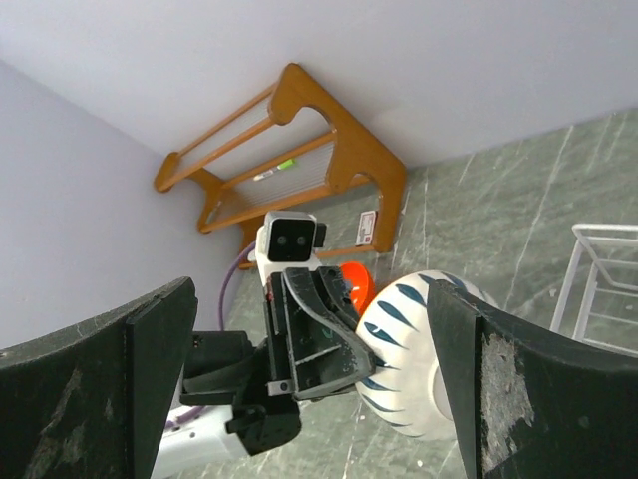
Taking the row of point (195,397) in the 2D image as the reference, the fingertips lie above it.
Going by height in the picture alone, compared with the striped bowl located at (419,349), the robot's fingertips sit higher.
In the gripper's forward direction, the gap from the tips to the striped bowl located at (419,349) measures 0.012 metres.
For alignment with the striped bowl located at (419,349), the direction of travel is right.
